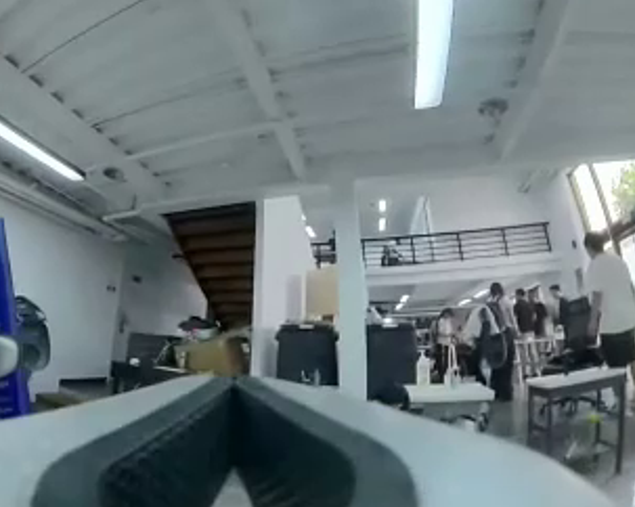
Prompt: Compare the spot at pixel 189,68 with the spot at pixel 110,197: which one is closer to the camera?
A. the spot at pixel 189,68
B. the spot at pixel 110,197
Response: A

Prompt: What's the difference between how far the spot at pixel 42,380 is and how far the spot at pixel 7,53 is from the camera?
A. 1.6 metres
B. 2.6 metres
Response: A

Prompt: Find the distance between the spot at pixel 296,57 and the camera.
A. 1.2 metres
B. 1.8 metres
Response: B

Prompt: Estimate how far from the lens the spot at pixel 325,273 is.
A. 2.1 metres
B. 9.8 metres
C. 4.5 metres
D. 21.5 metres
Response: C

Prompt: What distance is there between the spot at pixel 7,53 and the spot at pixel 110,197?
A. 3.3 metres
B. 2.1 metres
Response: B

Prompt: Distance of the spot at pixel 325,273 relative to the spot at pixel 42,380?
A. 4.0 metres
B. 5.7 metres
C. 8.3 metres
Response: A

